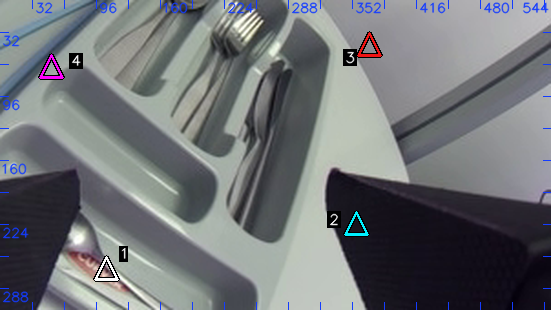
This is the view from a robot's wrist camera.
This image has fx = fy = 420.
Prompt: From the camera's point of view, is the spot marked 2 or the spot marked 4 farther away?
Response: spot marked 4

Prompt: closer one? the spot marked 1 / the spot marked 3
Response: spot marked 1

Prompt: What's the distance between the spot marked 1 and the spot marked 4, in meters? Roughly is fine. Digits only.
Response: 0.13

